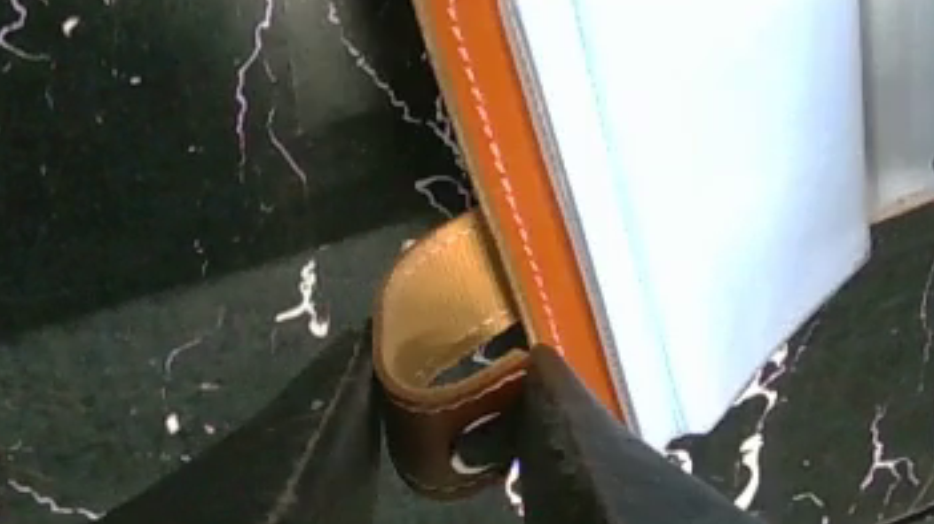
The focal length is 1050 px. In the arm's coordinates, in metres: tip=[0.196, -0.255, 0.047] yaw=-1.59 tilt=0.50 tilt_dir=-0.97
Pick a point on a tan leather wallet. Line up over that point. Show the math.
Tan leather wallet: pixel (498, 269)
Where the gripper would land: (446, 358)
Error right in the picture ≈ 0.009 m
Error up in the picture ≈ 0.011 m
Picture right, in the arm's axes = (cos(yaw), sin(yaw)) = (cos(-1.59), sin(-1.59)) = (-0.019, -1.000)
Picture up, in the arm's axes = (-sin(yaw), cos(yaw)) = (1.000, -0.019)
Move = error right * picture right + error up * picture up = 0.009 * (-0.019, -1.000) + 0.011 * (1.000, -0.019) = (0.011, -0.009) m
New position = tip + move = (0.196, -0.255) + (0.011, -0.009) = (0.207, -0.264) m
Distance to move = sqrt(0.011^2 + (-0.009)^2) = 0.014 m
Lined up before the move (within 0.02 m)? 0.014 < 0.02, so yes
